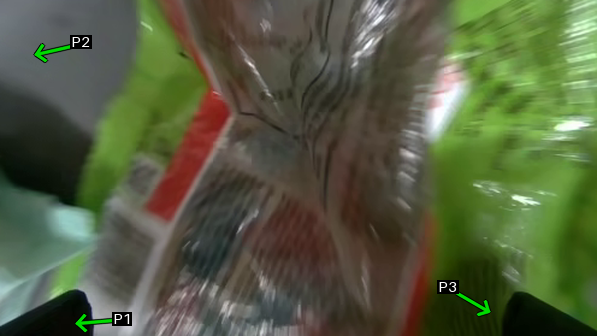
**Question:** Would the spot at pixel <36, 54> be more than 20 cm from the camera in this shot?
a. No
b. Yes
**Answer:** a

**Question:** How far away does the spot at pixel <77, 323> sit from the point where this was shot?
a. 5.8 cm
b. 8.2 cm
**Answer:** b

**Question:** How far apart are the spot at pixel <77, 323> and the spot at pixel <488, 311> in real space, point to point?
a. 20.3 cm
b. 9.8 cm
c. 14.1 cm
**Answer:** b

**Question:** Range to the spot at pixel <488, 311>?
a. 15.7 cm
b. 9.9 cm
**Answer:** b

